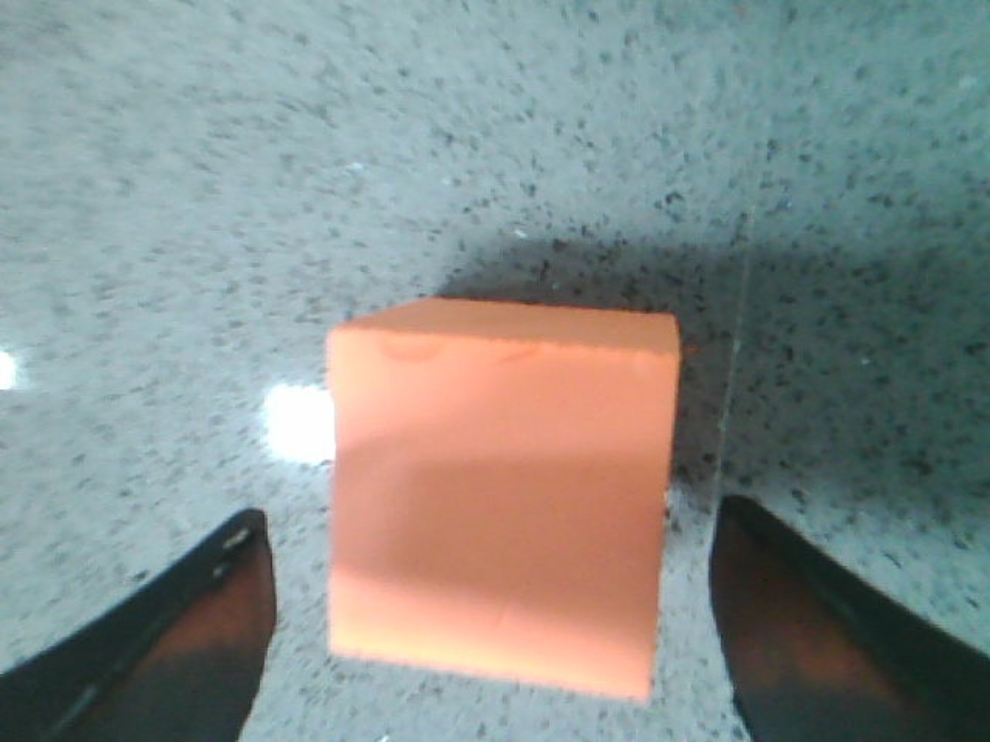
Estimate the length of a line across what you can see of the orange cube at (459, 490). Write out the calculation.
True size: about 5.7 cm
Endpoints: (335, 480), (663, 507)
Size in pixels = sqrt((663 - 335)^2 + (507 - 480)^2) = 329 px
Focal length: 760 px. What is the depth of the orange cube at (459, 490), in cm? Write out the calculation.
Distance = focal length * true size / size in pixels = 760 * 5.7 / 329 = 13.2 cm
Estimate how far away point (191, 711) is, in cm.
8.7
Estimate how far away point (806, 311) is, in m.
0.171
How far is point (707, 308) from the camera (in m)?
0.175
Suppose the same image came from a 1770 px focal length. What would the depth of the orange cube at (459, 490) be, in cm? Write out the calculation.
Distance = focal length * true size / size in pixels = 1770 * 5.7 / 329 = 30.7 cm
